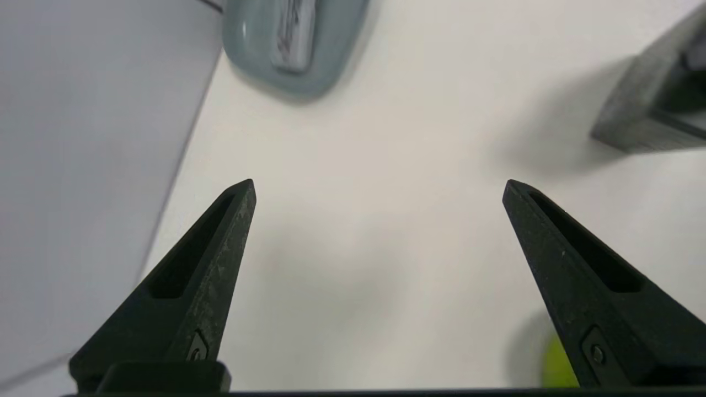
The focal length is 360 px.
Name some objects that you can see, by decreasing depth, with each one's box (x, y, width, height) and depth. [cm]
gray tray: [223, 0, 146, 99]; 34.1 cm
green ball: [542, 334, 37, 54]; 24.9 cm
gray box: [591, 6, 115, 146]; 15.6 cm

